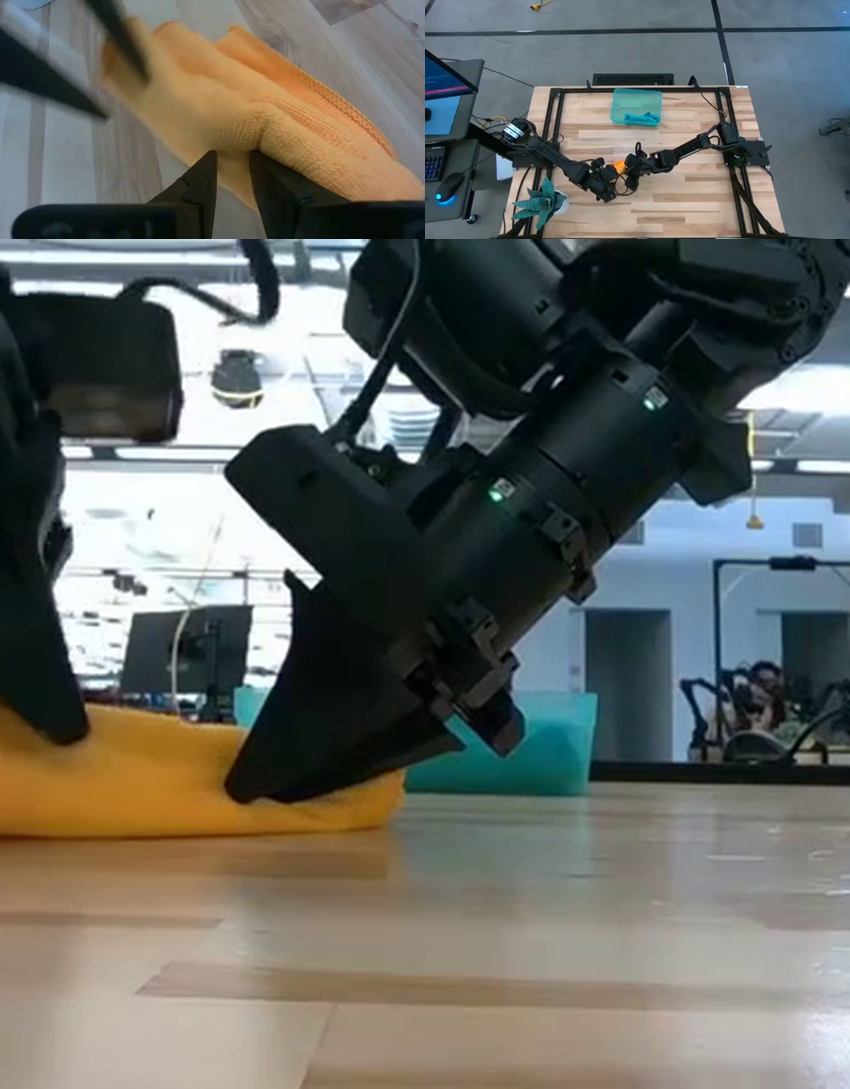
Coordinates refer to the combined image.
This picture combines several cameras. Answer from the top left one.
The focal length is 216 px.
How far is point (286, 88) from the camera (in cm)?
10.9
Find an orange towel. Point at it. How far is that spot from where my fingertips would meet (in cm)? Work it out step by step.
Where the fingertips would meet: pixel (234, 157), depth ≈ 10.9 cm
Orange towel: pixel (266, 133), depth ≈ 8.7 cm
Forward = object depth - fingertip depth = 8.7 - 10.9 = -2.2 cm
Right of the fingertips ≈ 1.1 cm
Down from the fingertips ≈ -1.3 cm
Distance = √(forward² + right² + down²) = √((-2.2)² + 1.1² + (-1.3)²) = 2.8 cm
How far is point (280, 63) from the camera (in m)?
0.12
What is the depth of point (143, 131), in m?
0.14
